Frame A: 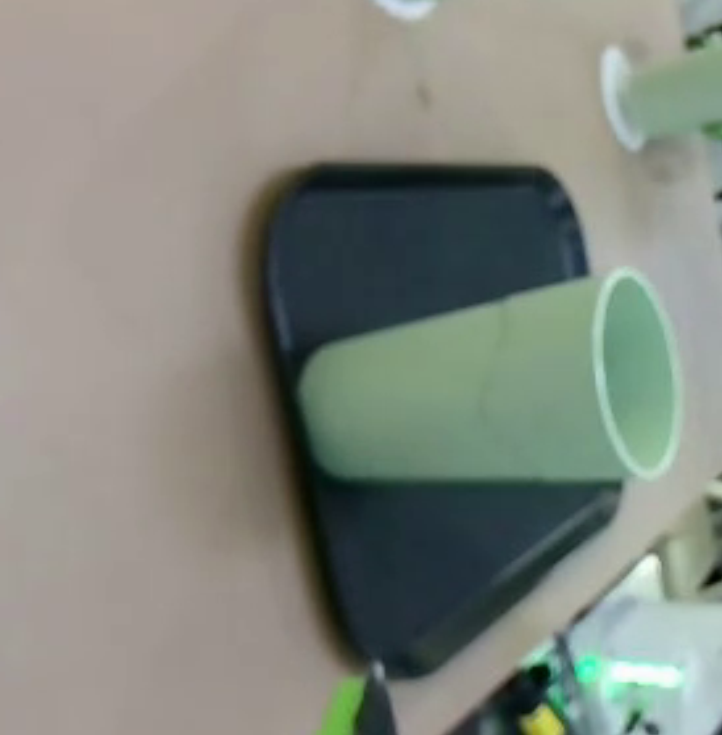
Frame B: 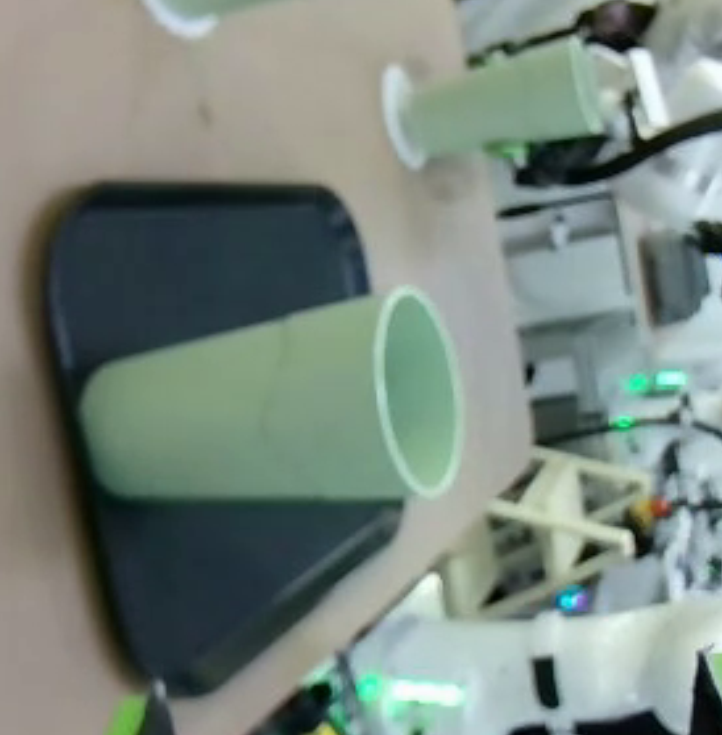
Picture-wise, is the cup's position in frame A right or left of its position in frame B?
right
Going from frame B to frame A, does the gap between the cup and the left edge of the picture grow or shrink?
grow
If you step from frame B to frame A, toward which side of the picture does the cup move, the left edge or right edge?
right edge
